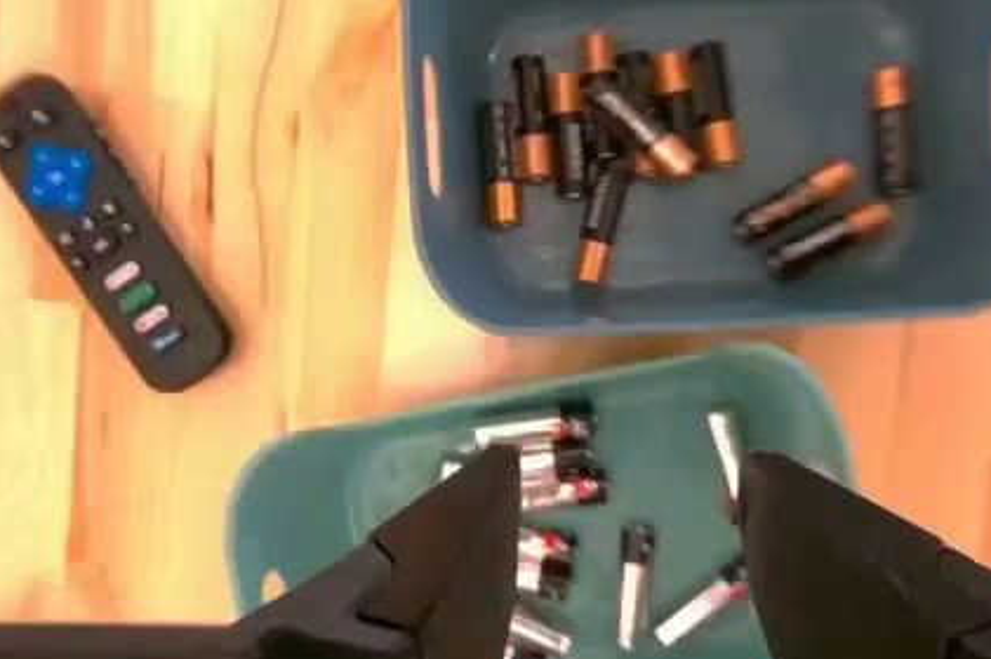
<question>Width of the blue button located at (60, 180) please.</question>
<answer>It's about 0.9 inches across.</answer>
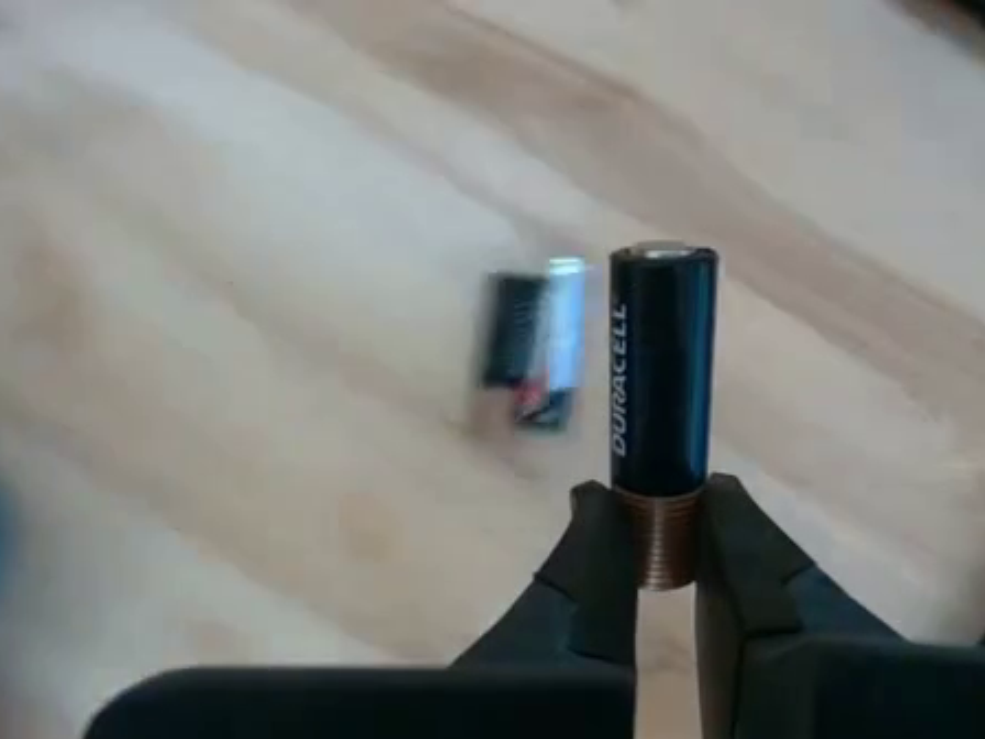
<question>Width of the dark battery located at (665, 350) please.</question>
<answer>It's about 0.5 inches across.</answer>
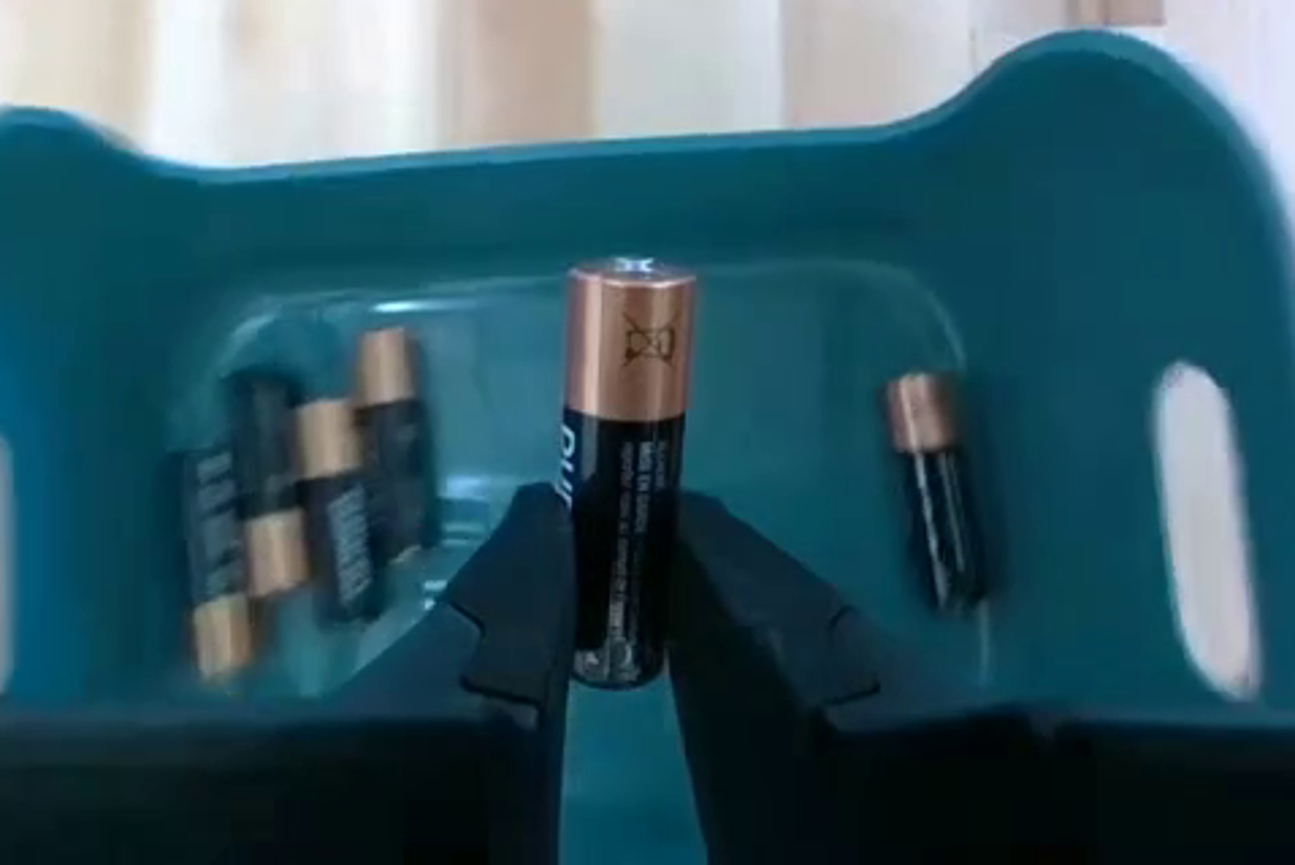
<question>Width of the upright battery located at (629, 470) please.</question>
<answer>It's about 0.5 inches across.</answer>
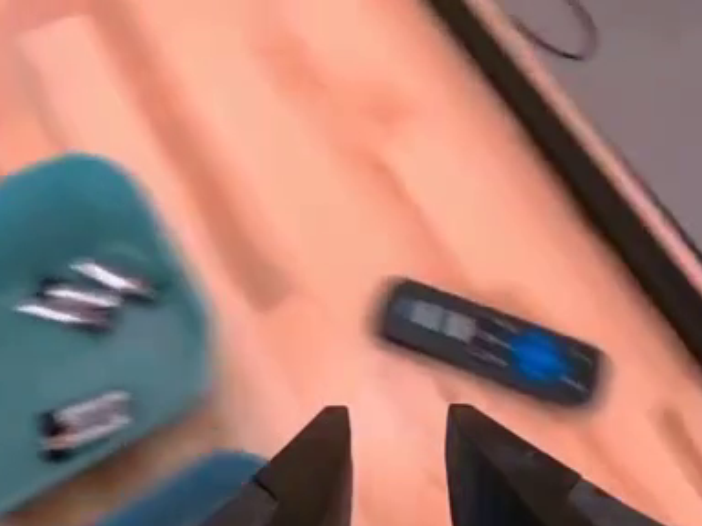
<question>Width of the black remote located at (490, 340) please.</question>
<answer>It's about 1.6 inches across.</answer>
